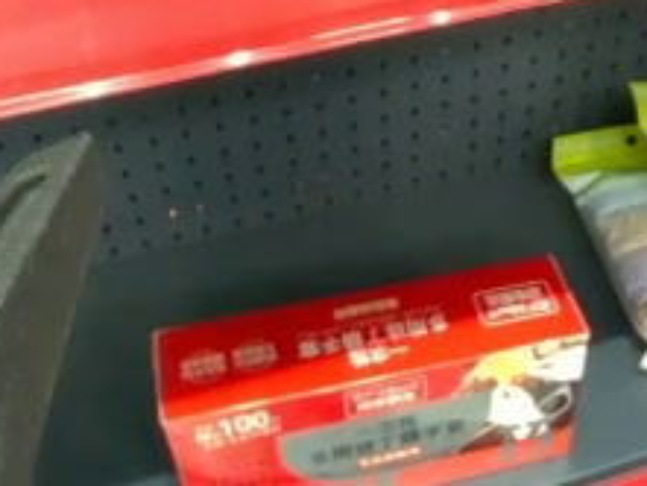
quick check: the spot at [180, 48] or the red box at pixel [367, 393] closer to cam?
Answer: The spot at [180, 48]
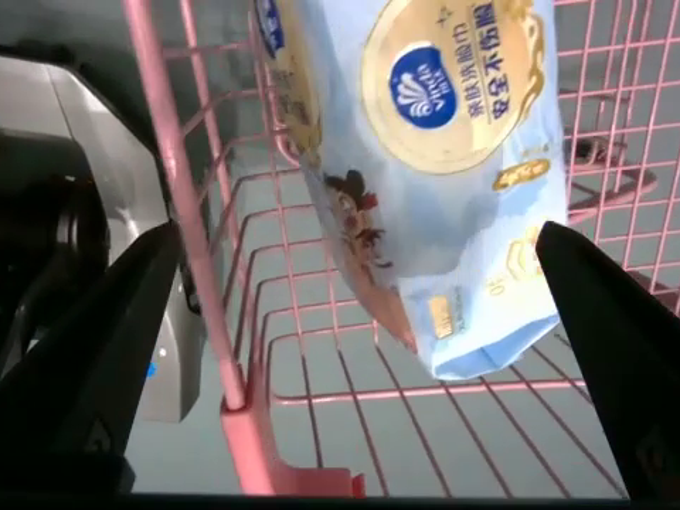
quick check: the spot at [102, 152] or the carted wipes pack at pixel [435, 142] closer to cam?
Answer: The carted wipes pack at pixel [435, 142]
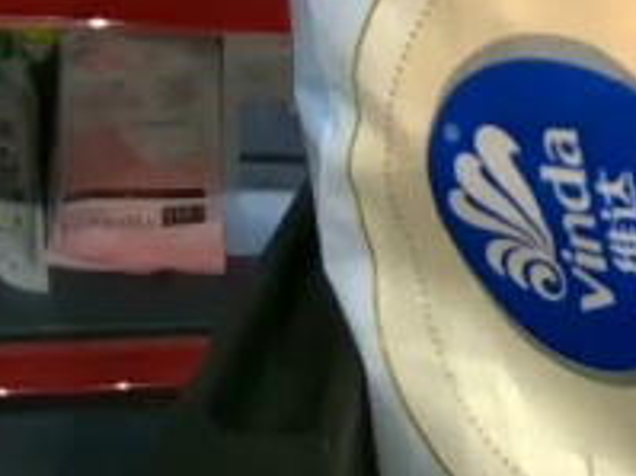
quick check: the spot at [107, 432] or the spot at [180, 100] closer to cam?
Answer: The spot at [180, 100]
